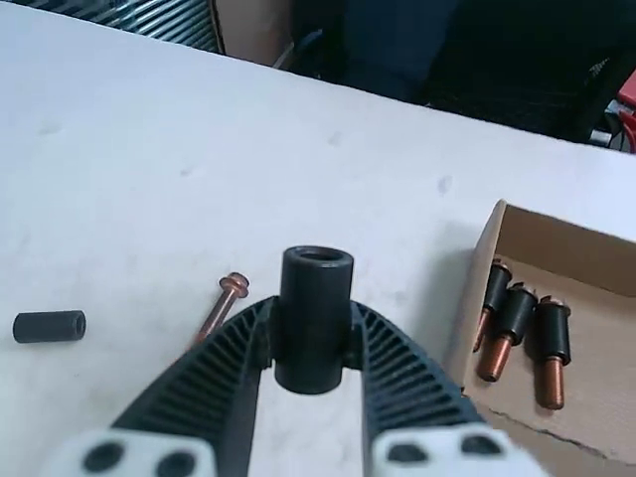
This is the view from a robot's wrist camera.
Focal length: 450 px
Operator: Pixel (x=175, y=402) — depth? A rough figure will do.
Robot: Depth: 0.09 metres.
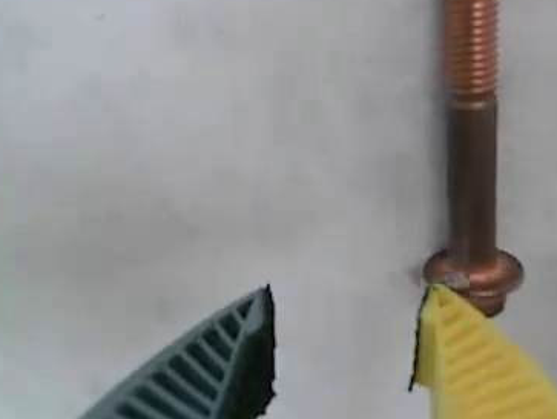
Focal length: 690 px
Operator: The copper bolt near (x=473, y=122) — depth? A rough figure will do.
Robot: Depth: 0.13 metres.
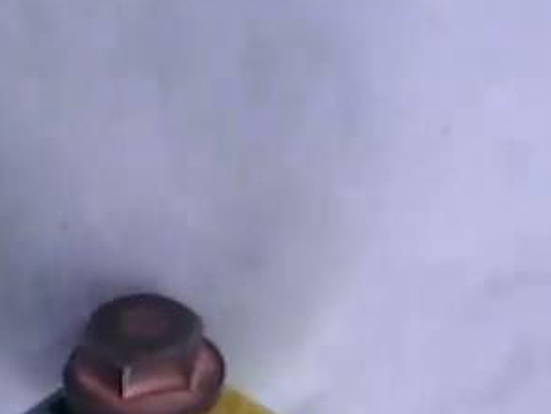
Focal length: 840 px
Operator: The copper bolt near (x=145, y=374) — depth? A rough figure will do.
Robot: Depth: 0.10 metres.
